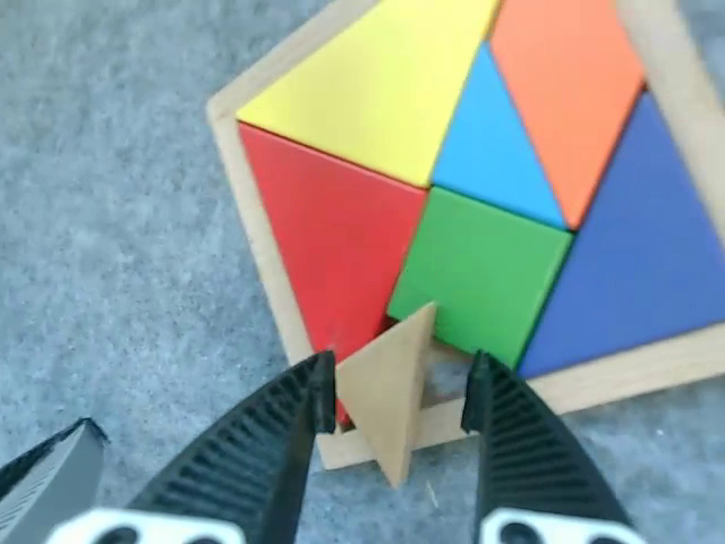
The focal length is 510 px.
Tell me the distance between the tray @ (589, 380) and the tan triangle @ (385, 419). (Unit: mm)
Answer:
48
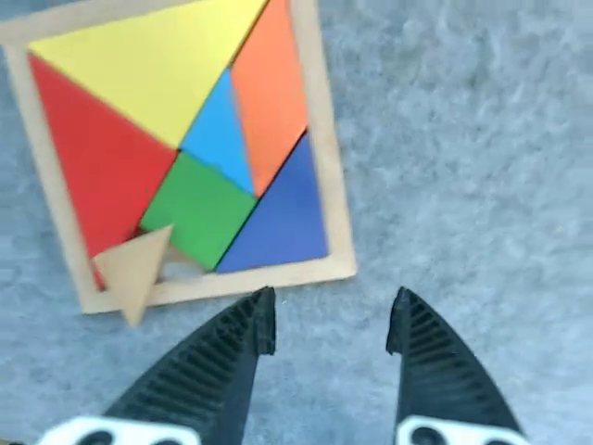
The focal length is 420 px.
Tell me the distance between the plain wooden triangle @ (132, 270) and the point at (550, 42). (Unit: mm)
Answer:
181
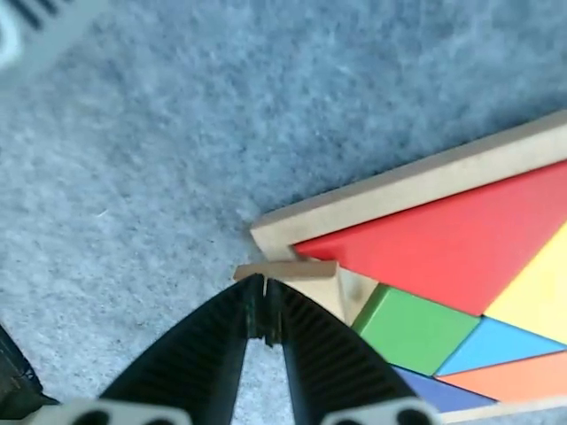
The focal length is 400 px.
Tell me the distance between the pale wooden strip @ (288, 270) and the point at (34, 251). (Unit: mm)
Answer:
102
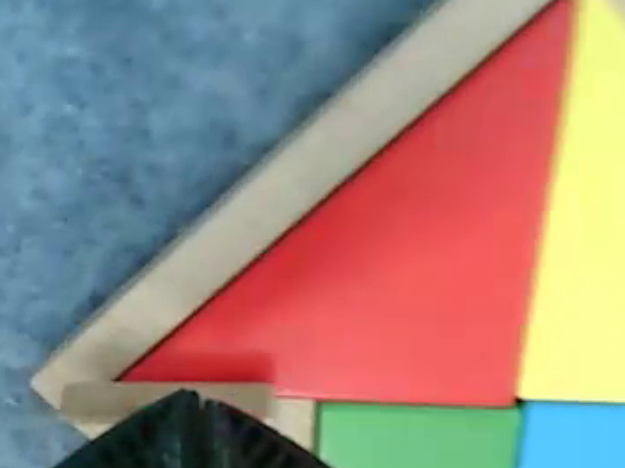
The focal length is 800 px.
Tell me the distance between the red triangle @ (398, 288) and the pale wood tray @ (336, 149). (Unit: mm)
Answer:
25
